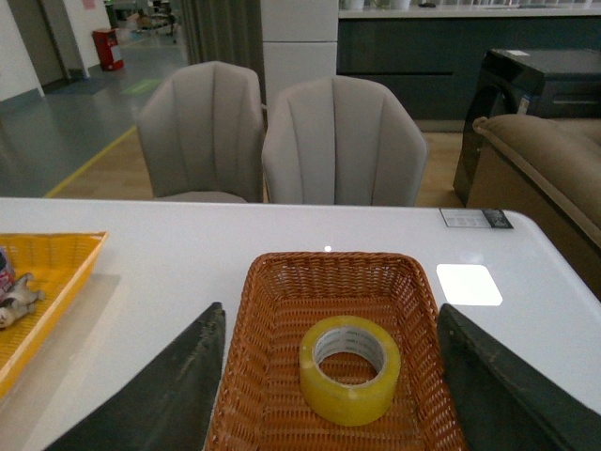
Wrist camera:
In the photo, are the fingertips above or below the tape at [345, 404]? above
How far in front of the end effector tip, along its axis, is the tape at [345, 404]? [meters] approximately 0.164 m
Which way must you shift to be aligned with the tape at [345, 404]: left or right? right
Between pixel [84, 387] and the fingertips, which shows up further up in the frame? the fingertips
